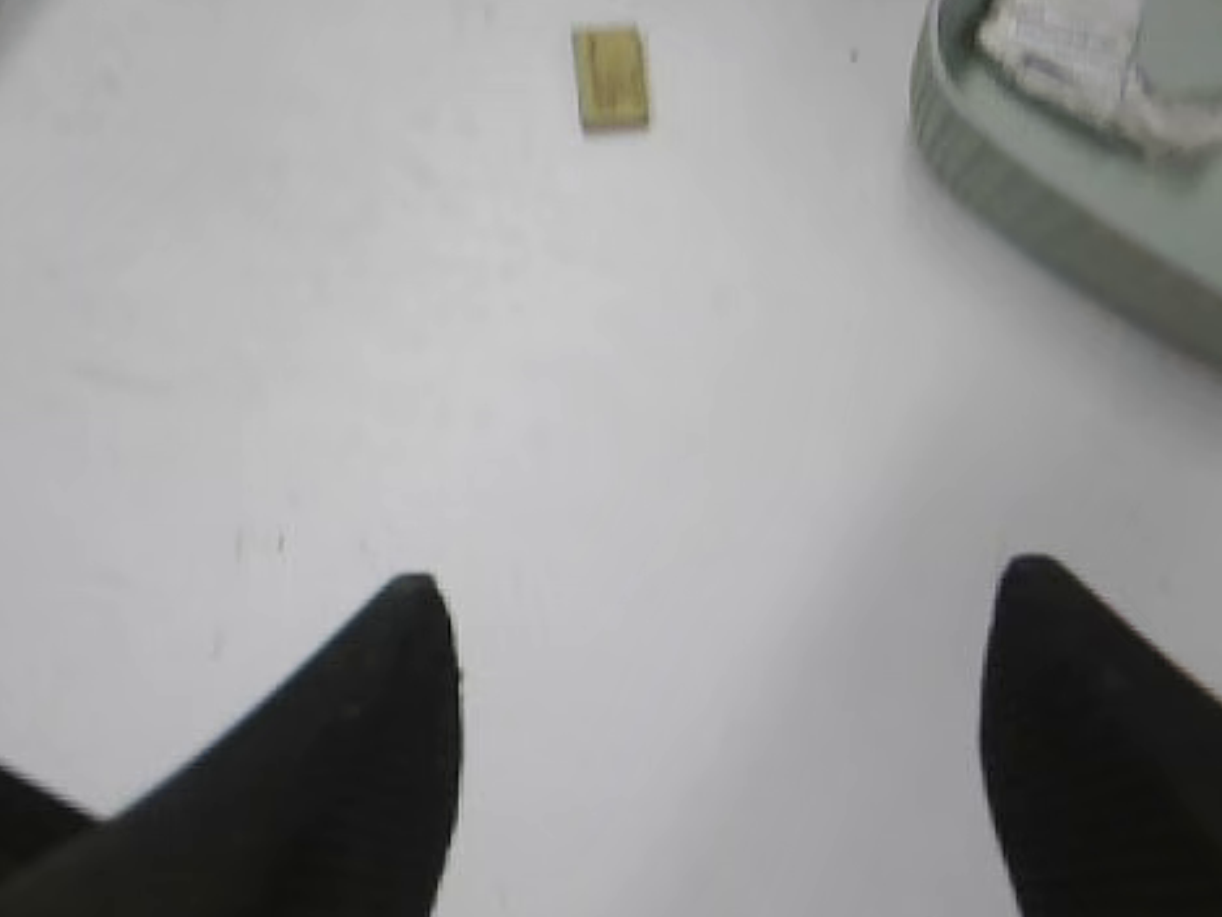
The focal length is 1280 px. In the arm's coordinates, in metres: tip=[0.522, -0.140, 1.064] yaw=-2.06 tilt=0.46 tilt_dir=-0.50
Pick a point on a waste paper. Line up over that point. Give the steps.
Waste paper: pixel (1103, 53)
Spot straight below the gripper: (706, 501)
Error right in the image ≈ 0.124 m
Error up in the image ≈ 0.139 m
Image right, in the arm's axes = (cos(yaw), sin(yaw)) = (cos(-2.06), sin(-2.06)) = (-0.470, -0.883)
Image up, in the arm's axes = (-sin(yaw), cos(yaw)) = (0.883, -0.470)
Move = error right × image right + error up × image up = 0.124 × (-0.470, -0.883) + 0.139 × (0.883, -0.470) = (0.064, -0.175) m
Goal = tip + move = (0.522, -0.140) + (0.064, -0.175) = (0.586, -0.315) m
Length of the move = √(0.064² + (-0.175)²) = 0.186 m
Already lined up (within 0.02 m)? 0.186 ≥ 0.02, so no
